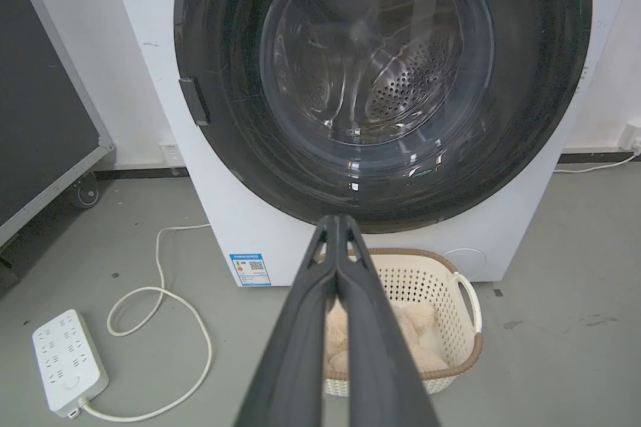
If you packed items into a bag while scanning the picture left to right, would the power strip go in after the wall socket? no
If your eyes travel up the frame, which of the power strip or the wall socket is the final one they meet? the wall socket
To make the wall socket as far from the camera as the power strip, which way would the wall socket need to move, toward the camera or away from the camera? toward the camera
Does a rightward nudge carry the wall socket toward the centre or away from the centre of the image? away from the centre
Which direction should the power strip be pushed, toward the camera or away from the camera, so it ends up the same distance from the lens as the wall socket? away from the camera
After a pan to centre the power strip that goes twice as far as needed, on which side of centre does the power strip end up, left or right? right
